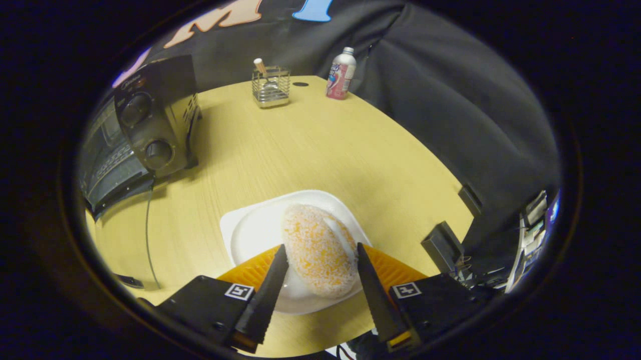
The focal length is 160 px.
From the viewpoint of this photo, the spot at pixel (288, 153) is 23.2 cm away.
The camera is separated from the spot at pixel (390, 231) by 19.2 cm.
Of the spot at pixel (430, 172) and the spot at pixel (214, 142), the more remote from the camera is the spot at pixel (430, 172).
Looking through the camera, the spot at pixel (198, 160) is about 19.7 cm away.
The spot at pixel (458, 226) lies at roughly 21.8 cm from the camera.
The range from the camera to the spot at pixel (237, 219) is 14.7 cm.
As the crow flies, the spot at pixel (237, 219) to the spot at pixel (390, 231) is 18.1 cm.
